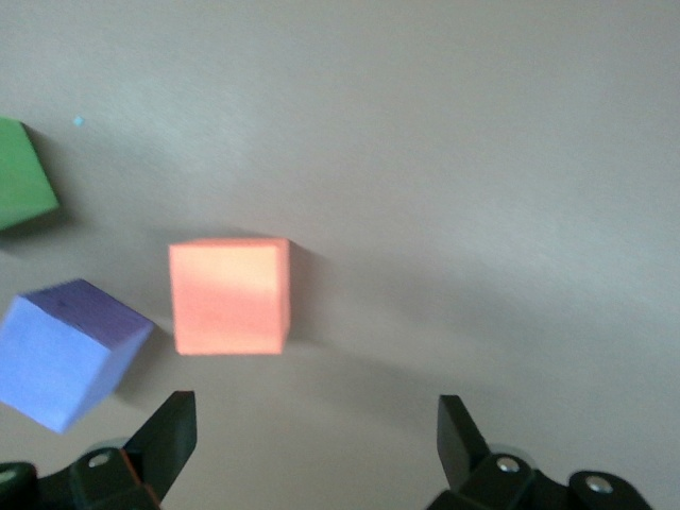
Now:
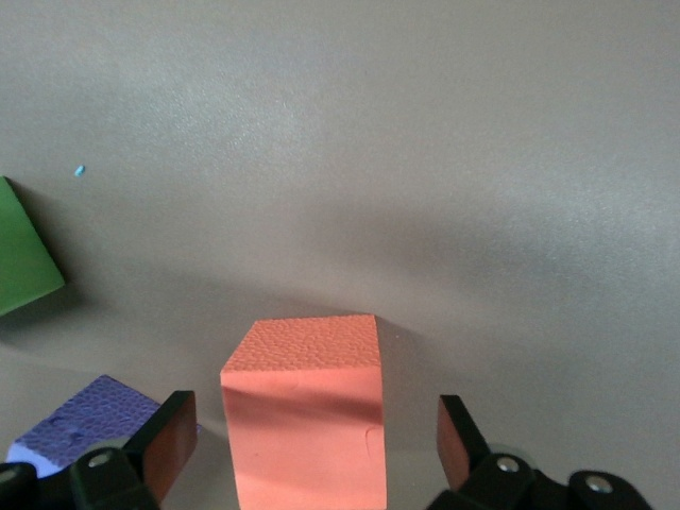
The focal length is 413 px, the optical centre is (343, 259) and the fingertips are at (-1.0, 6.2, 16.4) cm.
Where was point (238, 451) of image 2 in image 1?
[179, 307]
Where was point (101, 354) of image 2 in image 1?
[80, 262]
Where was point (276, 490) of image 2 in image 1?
[205, 336]
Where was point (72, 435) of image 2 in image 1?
[59, 303]
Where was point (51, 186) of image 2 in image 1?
[54, 130]
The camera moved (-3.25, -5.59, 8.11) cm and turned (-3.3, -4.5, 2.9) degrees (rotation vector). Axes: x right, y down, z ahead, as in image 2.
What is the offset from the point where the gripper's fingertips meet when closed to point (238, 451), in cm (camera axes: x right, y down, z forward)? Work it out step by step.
Same point in image 1: (179, 307)
Lens distortion: small
Corrected for the turn = (179, 307) rotated by (3.3, 4.5, -2.9) degrees = (218, 289)
Shift in y = 289 − 451 = -162 px
Pixels from centre = 289 − 259 = 30 px
Depth = (focal length × move down − pixels from centre × move ahead) / shift = (413 × (-5.59) − 30 × 8.11) / (-162) = (-2308.67 − 243.3) / (-162) = -2551.97 / (-162) = 15.8 cm
Right of the camera = (x − centre x) × depth / focal length = (238 − 343) × 15.8 / 413 = -4.0 cm
Down from the camera = (y − centre y) × depth / focal length = (451 − 259) × 15.8 / 413 = 7.3 cm
From the fingertips = (right, down, depth) − fingertips = (-4.0, 7.3, 15.8) − (-1.0, 6.2, 16.4) = (-3.0, 1.1, -0.6) cm
Between the fingers? maybe
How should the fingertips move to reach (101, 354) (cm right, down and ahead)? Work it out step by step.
Same point in image 1: (80, 262)
Lens distortion: small
Corrected for the turn = (80, 262) rotated by (3.3, 4.5, -2.9) degrees = (123, 251)
Shift in y = 251 − 354 = -103 px
Pixels from centre = 251 − 259 = -8 px
Depth = (focal length × move down − pixels from centre × move ahead) / shift = (413 × (-5.59) − (-8) × 8.11) / (-103) = (-2308.67 − (-64.88)) / (-103) = -2243.79 / (-103) = 21.8 cm
Right of the camera ≈ -12.9 cm
Down from the camera ≈ 5.1 cm
From the fingertips = (right, down, depth) − fingertips = (-12.9, 5.1, 21.8) − (-1.0, 6.2, 16.4) = (-11.9, -1.1, 5.4) cm
Between the fingers? no
